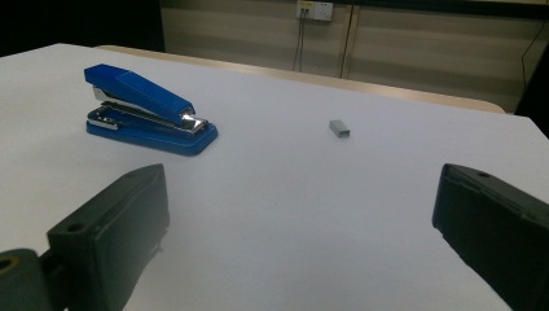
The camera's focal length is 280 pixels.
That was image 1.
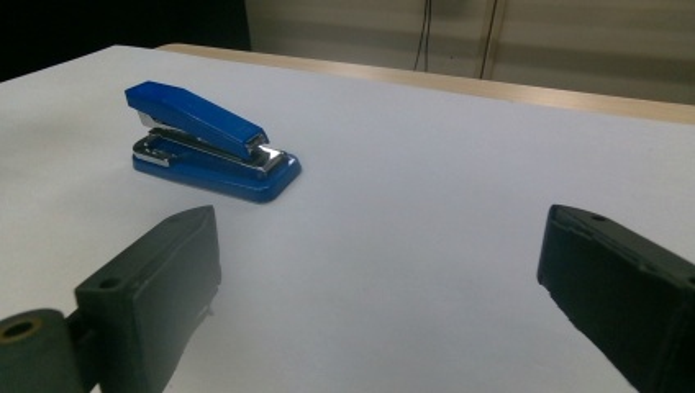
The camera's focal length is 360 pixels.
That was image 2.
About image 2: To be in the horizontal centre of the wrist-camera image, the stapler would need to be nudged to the right.
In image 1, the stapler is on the left.
